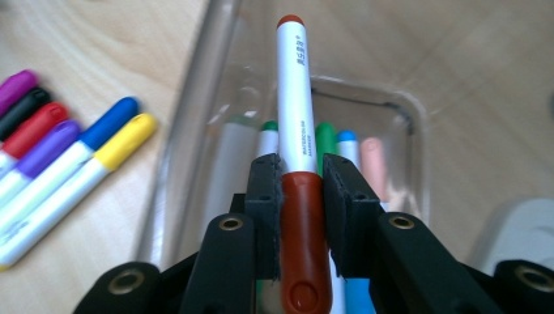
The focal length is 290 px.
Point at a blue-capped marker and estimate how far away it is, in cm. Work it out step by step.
Location: (94, 136)
Endpoints: (59, 158), (73, 173)
Size in the image = √((73 − 59)² + (173 − 158)²) = 21 px
True size ≈ 1.4 cm
Depth = focal length × true size ÷ size in the image = 290 × 1.4 ÷ 21 = 19.3 cm
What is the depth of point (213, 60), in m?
0.09
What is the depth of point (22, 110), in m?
0.20
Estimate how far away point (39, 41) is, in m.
0.23
